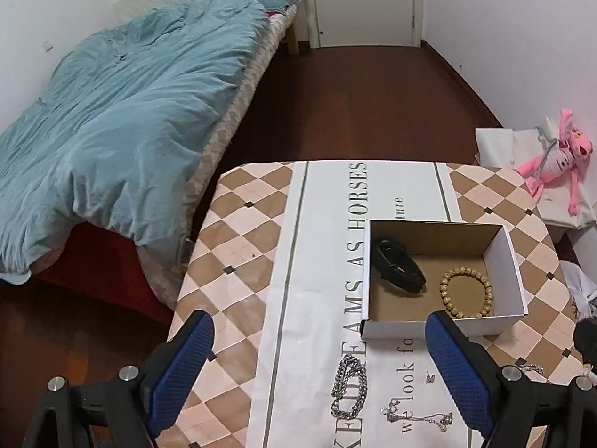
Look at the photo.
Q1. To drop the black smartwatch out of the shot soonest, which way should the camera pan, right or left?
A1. left

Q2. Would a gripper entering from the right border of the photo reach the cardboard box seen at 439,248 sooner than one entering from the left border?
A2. yes

